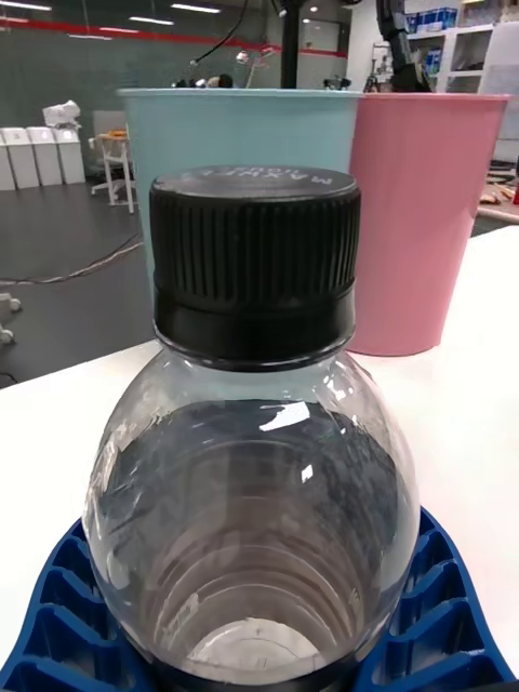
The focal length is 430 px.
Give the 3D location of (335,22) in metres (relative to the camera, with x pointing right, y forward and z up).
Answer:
(1.273, 6.832, 5.308)

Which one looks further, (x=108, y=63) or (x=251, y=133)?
(x=108, y=63)

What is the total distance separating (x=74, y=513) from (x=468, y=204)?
37.3cm

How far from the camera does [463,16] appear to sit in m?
5.729

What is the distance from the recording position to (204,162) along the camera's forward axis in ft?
0.789

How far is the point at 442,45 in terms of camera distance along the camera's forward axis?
5.976 meters

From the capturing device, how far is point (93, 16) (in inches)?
217.28

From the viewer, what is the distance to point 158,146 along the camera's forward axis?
0.248 meters

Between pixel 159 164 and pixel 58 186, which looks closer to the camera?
pixel 159 164

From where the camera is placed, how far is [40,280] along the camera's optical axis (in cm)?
269.4

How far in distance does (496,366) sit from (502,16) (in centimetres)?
718.7

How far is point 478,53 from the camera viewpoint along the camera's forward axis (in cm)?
571.5

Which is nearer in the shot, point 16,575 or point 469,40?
point 16,575

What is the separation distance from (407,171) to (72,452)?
1.060 ft

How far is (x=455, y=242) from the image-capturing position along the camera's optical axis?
366 millimetres

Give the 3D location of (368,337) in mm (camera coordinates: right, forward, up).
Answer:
(106, 407, 10)
